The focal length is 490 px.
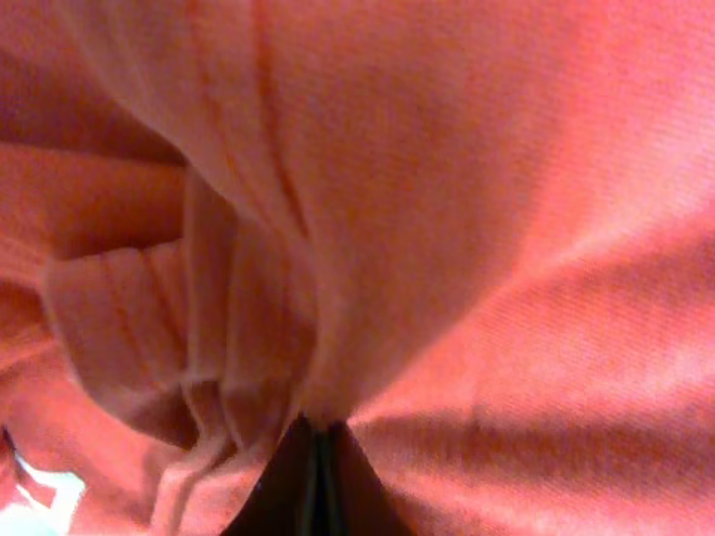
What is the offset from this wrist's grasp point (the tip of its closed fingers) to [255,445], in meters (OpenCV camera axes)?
(-0.013, 0.003, 0.005)

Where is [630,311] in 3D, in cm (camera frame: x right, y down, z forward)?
(4.5, 0.7, 8.3)

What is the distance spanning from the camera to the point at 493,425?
0.308 feet

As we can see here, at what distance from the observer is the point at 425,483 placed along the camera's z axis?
9.8 cm

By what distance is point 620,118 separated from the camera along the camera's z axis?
0.238ft

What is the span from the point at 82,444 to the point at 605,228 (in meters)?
0.125

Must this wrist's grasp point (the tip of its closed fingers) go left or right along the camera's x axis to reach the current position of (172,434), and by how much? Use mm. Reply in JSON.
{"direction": "left", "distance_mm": 34}

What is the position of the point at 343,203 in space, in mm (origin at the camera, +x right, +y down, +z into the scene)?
(-3, -11, 82)

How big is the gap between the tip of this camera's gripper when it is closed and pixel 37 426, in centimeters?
7.6

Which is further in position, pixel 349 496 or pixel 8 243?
pixel 8 243

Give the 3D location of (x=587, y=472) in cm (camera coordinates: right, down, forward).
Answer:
(4.3, 3.8, 9.3)

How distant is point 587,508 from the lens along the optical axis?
0.095 m

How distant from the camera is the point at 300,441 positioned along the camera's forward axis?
80 millimetres

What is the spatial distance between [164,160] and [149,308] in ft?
0.098

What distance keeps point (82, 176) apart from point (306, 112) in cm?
4.7

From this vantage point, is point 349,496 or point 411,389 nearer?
point 349,496

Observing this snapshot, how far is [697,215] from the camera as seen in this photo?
0.079m

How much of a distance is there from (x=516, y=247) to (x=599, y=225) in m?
0.013

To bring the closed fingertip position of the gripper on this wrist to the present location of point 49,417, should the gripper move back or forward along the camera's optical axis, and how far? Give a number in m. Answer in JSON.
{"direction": "forward", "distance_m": 0.019}

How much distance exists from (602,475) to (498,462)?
0.019 m

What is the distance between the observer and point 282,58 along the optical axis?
0.242 ft

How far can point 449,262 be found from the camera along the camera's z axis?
0.083 metres

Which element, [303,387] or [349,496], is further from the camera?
[303,387]

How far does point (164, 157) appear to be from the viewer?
87 mm

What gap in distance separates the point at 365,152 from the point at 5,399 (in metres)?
0.107
